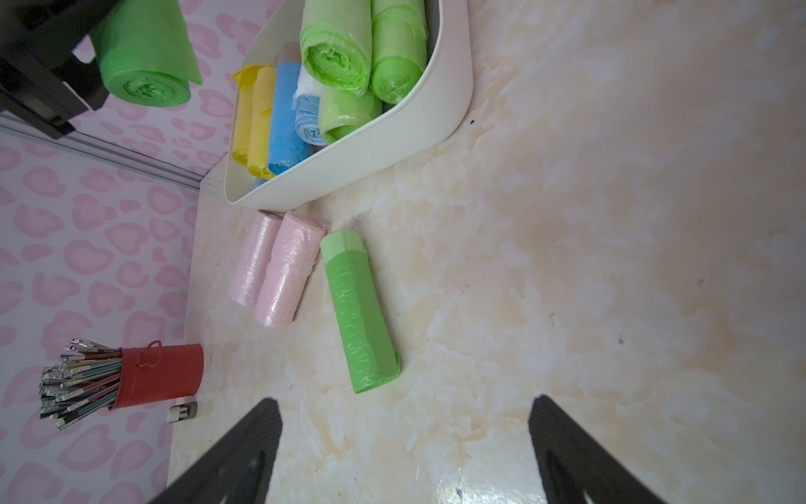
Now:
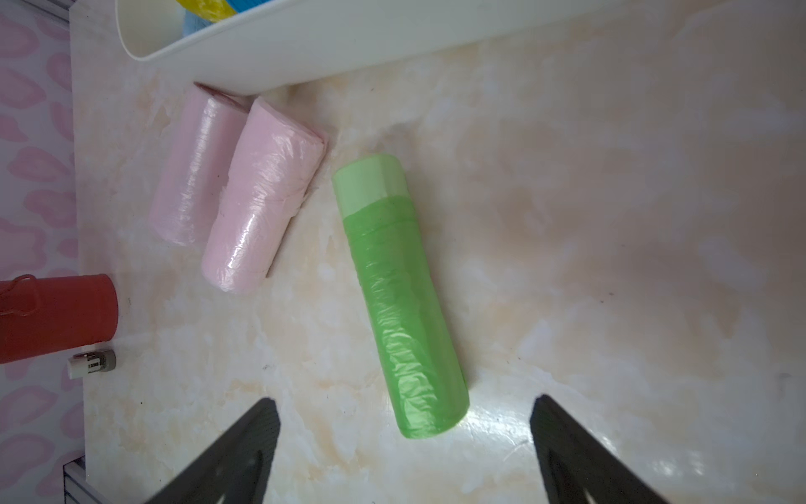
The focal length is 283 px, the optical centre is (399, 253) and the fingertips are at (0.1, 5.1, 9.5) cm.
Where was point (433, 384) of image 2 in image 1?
[368, 353]
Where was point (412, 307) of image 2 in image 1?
[356, 308]
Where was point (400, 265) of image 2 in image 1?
[351, 285]
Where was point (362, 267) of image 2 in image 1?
[332, 290]
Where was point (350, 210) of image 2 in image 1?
[326, 260]
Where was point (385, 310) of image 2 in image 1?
[343, 312]
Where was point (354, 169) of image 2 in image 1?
[328, 239]
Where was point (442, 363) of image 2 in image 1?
[374, 342]
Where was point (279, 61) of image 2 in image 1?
[298, 192]
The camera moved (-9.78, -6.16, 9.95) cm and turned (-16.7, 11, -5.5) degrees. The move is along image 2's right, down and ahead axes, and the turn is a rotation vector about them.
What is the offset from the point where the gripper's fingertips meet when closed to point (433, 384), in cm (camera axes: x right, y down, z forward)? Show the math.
Match in image 1: (368, 353)
Lens distortion: small
With the camera's turn undone = (368, 353) rotated by (16.7, -11, 5.5) degrees = (309, 263)
Disparity in x = 309 − 433 = -124 px
Pixels from centre = 309 − 399 = -90 px
Depth = (focal length × move right − pixels from centre × move ahead) ÷ disparity = (283 × (-9.78) − (-90) × 9.95) ÷ (-124) = (-2767.74 − (-895.5)) ÷ (-124) = -1872.24 ÷ (-124) = 15.1 cm
Right of the camera ≈ 1.9 cm
Down from the camera ≈ 6.6 cm
Offset = (right, down, depth) − fingertips = (1.9, 6.6, 15.1) − (0.1, 5.1, 9.5) = (1.8, 1.5, 5.6) cm
Between the fingers? no
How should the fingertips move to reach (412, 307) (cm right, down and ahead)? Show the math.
Match in image 1: (356, 308)
Lens distortion: small
With the camera's turn undone = (356, 308) rotated by (16.7, -11, 5.5) degrees = (297, 218)
Disparity in x = 297 − 412 = -115 px
Pixels from centre = 297 − 399 = -102 px
Depth = (focal length × move right − pixels from centre × move ahead) ÷ disparity = (283 × (-9.78) − (-102) × 9.95) ÷ (-115) = (-2767.74 − (-1014.9)) ÷ (-115) = -1752.84 ÷ (-115) = 15.2 cm
Right of the camera ≈ 0.7 cm
Down from the camera ≈ 2.7 cm
Offset = (right, down, depth) − fingertips = (0.7, 2.7, 15.2) − (0.1, 5.1, 9.5) = (0.6, -2.4, 5.7) cm
Between the fingers? no
